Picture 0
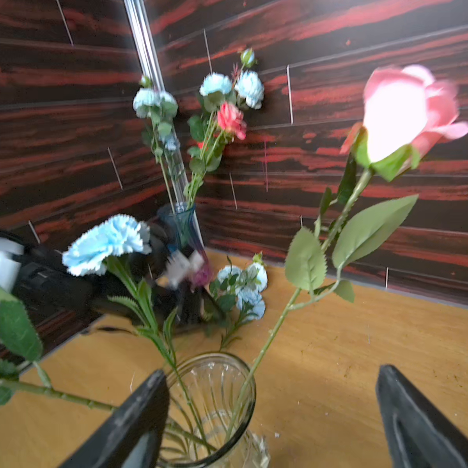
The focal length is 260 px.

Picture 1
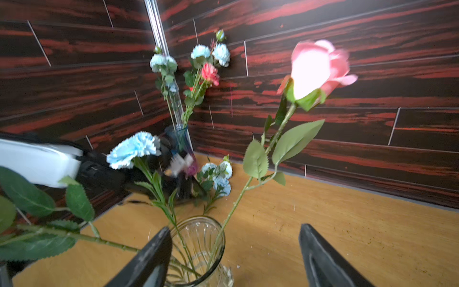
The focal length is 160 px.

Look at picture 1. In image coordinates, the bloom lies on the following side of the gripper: right.
